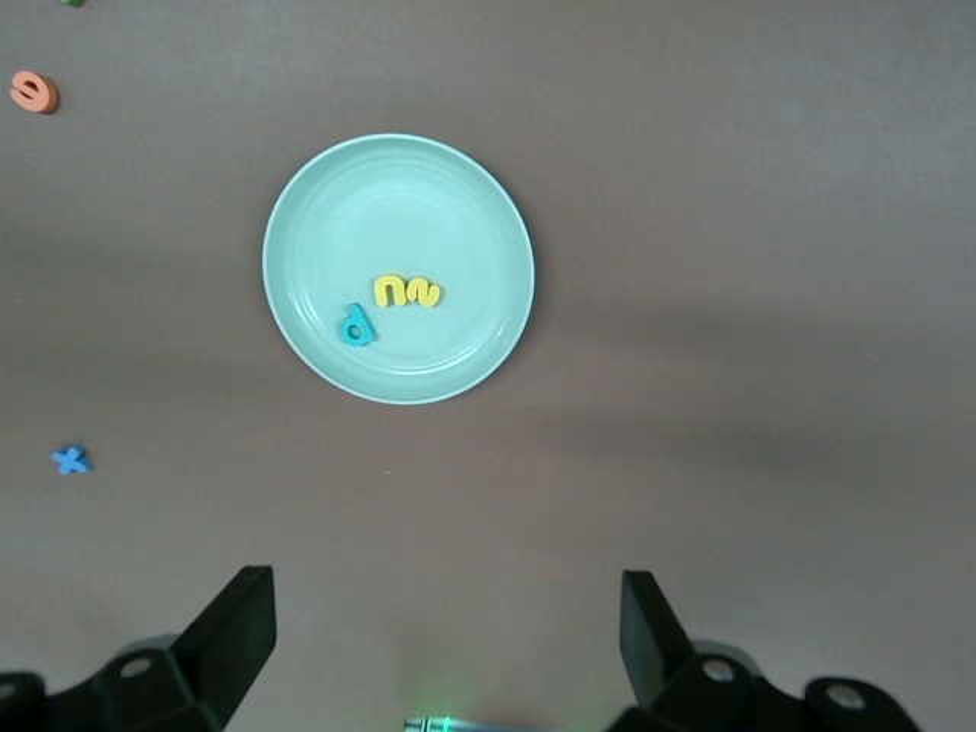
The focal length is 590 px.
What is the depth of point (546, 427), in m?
0.494
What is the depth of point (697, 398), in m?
0.481
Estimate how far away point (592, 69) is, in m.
0.402
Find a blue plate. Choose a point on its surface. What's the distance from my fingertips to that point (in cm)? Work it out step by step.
Where the fingertips would meet: pixel (452, 583), depth ≈ 16.4 cm
Blue plate: pixel (404, 206), depth ≈ 43.2 cm
Ahead = object depth - fingertip depth = 43.2 - 16.4 = 26.8 cm
Right of the fingertips ≈ -5.3 cm
Down from the fingertips ≈ -17.8 cm
Distance = √(ahead² + right² + down²) = √(26.8² + (-5.3)² + (-17.8)²) = 32.6 cm
